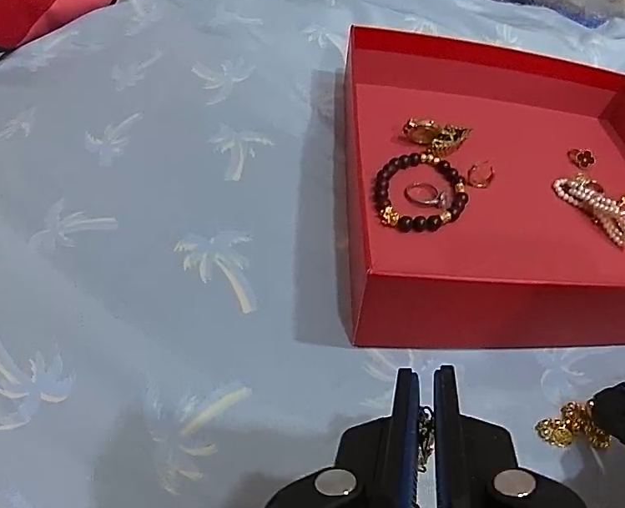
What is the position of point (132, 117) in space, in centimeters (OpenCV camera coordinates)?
(-12.8, -9.2, 33.3)

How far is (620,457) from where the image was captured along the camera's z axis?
18.4cm

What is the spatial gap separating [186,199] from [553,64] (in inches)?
11.64

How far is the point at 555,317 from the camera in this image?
8.15 inches

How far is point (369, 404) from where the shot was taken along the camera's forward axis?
0.204 metres

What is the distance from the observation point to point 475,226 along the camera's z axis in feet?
0.926

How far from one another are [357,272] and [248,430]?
8.0 centimetres

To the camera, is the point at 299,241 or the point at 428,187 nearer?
the point at 299,241

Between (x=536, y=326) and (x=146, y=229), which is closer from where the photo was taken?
(x=536, y=326)

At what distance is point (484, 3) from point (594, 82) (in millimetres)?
180

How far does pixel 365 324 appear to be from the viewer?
0.686ft

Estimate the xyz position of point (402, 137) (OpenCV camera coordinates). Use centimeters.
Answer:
(5.9, -7.9, 33.5)

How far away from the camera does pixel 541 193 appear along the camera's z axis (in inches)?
12.21

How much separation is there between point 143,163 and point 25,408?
16.3 centimetres

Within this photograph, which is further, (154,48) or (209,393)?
(154,48)

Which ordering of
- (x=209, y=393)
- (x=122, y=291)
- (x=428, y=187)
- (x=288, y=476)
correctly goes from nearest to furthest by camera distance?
(x=288, y=476), (x=209, y=393), (x=122, y=291), (x=428, y=187)

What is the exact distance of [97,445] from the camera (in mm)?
181

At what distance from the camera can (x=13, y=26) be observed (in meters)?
0.368

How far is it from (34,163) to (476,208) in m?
0.280

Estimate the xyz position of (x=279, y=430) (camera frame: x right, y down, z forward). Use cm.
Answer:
(-1.5, 6.9, 19.3)

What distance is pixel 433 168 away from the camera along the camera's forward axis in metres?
0.316

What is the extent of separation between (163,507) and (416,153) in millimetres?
256

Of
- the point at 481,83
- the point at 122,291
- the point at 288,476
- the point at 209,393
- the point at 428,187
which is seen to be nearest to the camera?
the point at 288,476
